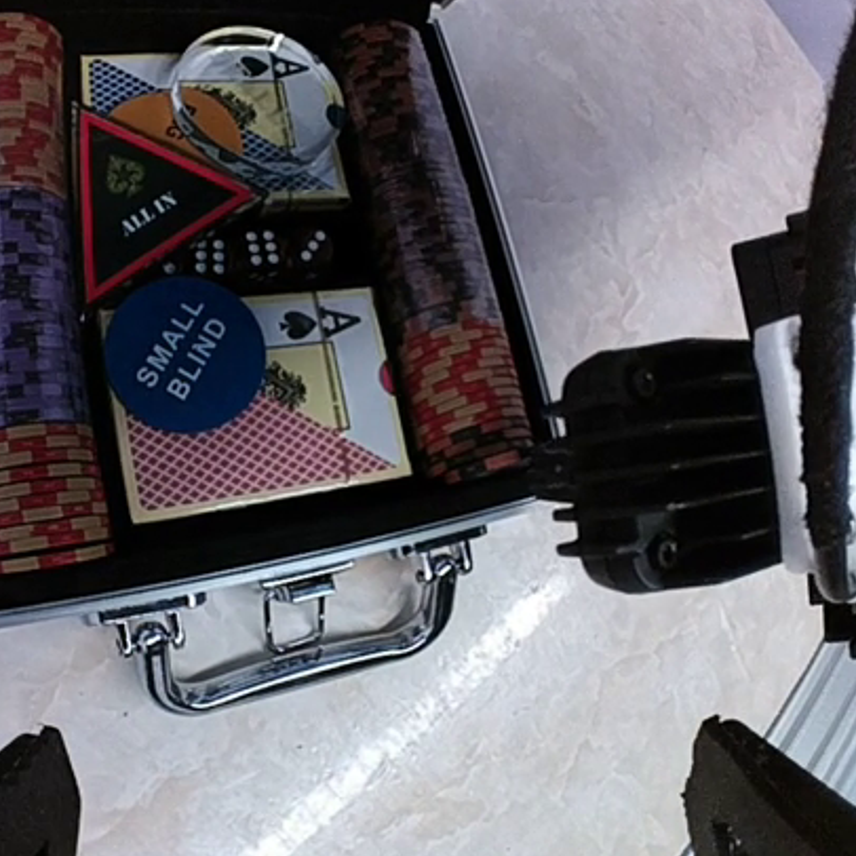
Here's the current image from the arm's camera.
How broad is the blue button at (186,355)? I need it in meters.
about 0.048 m
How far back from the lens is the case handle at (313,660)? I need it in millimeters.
about 229 mm
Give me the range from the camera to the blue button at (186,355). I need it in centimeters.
about 21.4 cm
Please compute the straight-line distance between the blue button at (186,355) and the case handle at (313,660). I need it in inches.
about 4.1 in
